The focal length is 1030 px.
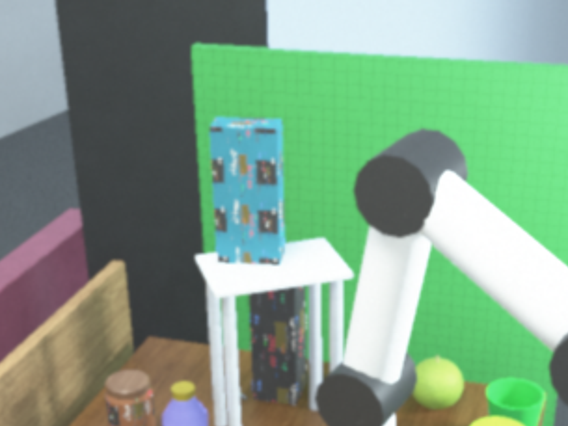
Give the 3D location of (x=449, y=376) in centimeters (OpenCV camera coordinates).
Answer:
(24.5, 24.2, 150.5)

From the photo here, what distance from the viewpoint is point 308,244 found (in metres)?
1.44

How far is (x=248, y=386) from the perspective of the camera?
1.61 m

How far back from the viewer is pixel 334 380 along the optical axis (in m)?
1.22

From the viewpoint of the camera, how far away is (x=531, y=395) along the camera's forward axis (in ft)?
4.73

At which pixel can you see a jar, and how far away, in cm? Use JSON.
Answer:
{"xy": [131, 413], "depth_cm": 140.6}

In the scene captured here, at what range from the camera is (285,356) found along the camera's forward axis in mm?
1528

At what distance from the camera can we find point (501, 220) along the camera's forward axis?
1.05 metres

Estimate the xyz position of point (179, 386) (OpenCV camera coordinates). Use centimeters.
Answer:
(-13.8, 22.8, 134.5)

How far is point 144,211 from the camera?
9.734 feet

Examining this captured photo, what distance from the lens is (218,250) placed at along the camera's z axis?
138.2 centimetres
